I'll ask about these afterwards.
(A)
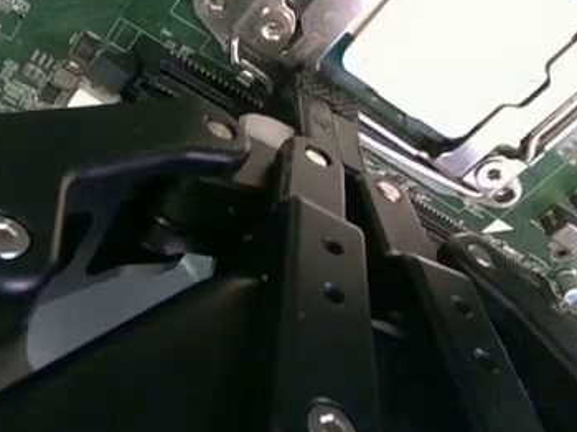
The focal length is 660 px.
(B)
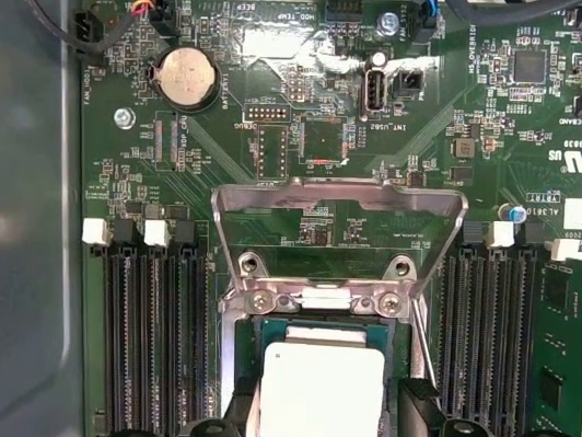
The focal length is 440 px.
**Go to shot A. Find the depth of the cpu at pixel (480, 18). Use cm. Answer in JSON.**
{"answer_cm": 13.9}

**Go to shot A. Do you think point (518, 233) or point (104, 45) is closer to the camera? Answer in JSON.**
{"answer": "point (104, 45)"}

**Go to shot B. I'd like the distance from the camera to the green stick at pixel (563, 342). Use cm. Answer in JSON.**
{"answer_cm": 13.8}

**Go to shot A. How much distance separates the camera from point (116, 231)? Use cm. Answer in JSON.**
{"answer_cm": 10.9}

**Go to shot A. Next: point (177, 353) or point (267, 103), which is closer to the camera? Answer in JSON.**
{"answer": "point (177, 353)"}

